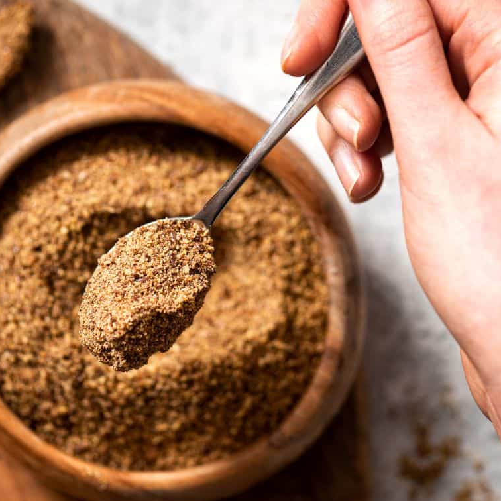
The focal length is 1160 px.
Let me know the depth of the spoon at (180, 319). In meters, please. 0.341 m
Which is closer to the camera if you compare the spot at (399, 441) and the wooden bowl? The wooden bowl
What depth would a depth sensor at the camera report for the metal spoon at (279, 128)? In meters, please. 0.351 m
How much distance separates the camera from the spot at (180, 193)? In meters, please. 0.391 m
What's the z-distance of the spot at (196, 393) from the camera? In meters, please. 0.387 m
Camera-to-spot at (313, 396) range? In meters, please. 0.398 m
